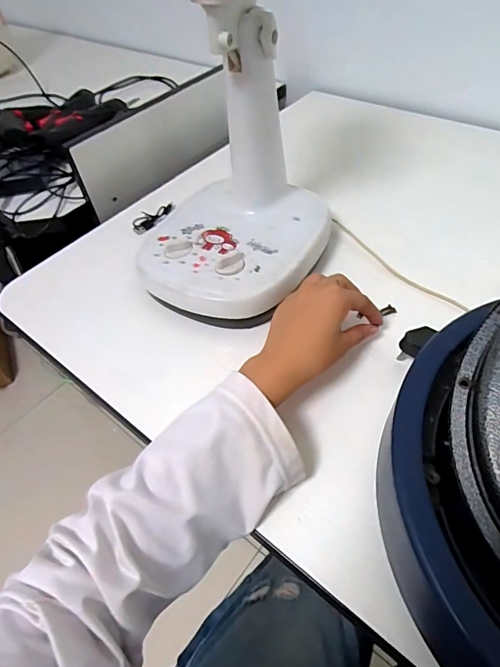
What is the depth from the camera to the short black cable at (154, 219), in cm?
57.0
